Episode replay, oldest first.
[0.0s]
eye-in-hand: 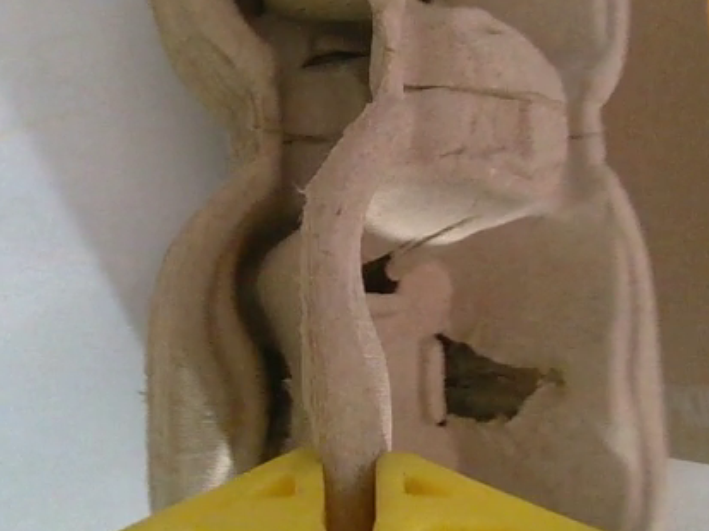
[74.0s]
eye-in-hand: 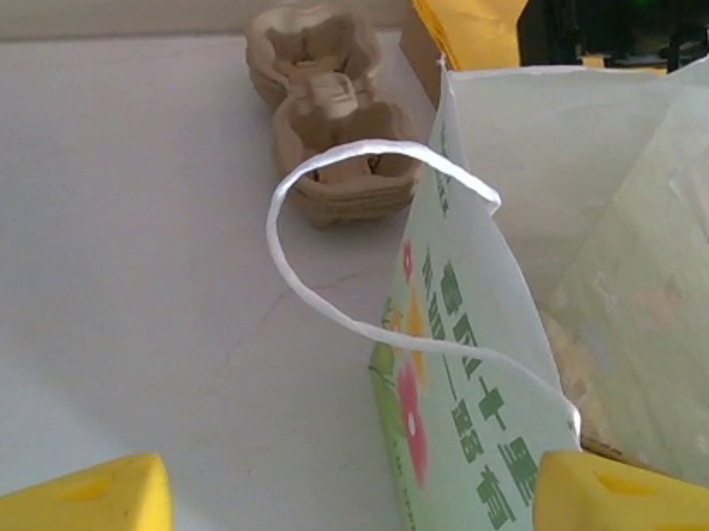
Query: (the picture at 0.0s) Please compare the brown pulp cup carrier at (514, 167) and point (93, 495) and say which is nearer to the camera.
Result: brown pulp cup carrier at (514, 167)
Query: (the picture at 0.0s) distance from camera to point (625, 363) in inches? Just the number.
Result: 5.0
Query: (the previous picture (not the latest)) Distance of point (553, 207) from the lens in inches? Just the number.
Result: 5.4
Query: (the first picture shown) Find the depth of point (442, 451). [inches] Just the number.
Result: 5.8
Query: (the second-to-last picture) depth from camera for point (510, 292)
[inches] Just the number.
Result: 5.7
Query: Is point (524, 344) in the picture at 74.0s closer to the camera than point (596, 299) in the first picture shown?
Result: No
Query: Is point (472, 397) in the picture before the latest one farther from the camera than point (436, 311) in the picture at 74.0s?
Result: No
